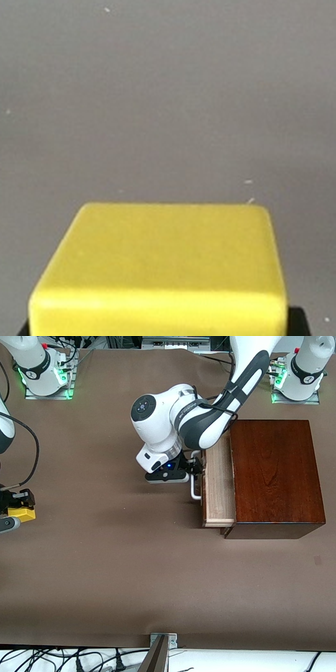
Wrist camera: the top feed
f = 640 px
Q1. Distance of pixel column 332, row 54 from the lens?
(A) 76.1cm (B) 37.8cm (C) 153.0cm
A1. (B)

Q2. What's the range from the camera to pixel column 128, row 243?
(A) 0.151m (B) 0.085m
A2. (A)

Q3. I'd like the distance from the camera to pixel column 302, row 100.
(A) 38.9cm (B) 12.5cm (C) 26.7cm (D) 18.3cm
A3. (A)

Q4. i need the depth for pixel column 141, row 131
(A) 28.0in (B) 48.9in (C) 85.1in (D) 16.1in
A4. (D)

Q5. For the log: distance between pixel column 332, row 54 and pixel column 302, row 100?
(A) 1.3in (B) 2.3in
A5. (A)

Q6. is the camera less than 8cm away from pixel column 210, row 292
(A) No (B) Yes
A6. (A)

